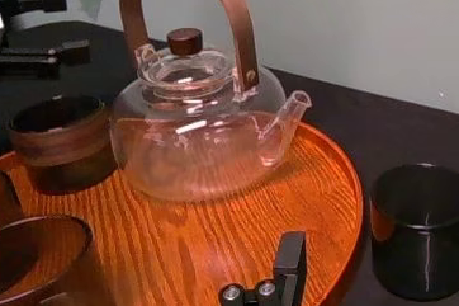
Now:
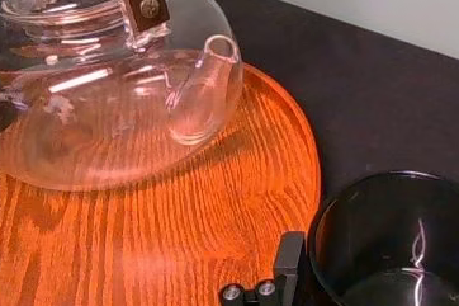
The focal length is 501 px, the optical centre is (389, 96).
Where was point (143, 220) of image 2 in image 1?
[244, 215]
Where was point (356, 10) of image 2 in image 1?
[352, 77]
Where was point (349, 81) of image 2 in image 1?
[357, 125]
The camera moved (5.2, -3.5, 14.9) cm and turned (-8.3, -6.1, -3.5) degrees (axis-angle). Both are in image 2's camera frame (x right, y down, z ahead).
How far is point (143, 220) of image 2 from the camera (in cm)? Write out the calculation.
Same point in image 1: (244, 215)
Lens distortion: small
With the camera's turn undone = (244, 215) rotated by (8.3, 6.1, 3.5) degrees = (298, 131)
Parallax in x = 298 - 143 = 155 px
Pixels from centre = 298 - 389 = -91 px
Depth = (focal length * move right - pixels from centre * move ahead) / parallax = (501 * 5.2 - (-91) * 14.9) / 155 = (2605.2 - (-1355.9)) / 155 = 3961.1 / 155 = 25.6 cm
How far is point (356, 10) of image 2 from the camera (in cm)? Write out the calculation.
Same point in image 1: (352, 77)
Lens distortion: small
With the camera's turn undone = (352, 77) rotated by (8.3, 6.1, 3.5) degrees = (409, 3)
Parallax in x = 409 - 356 = 53 px
Pixels from centre = 409 - 389 = 20 px
Depth = (focal length * move right - pixels from centre * move ahead) / parallax = (501 * 5.2 - 20 * 14.9) / 53 = (2605.2 - 298) / 53 = 2307.2 / 53 = 43.5 cm
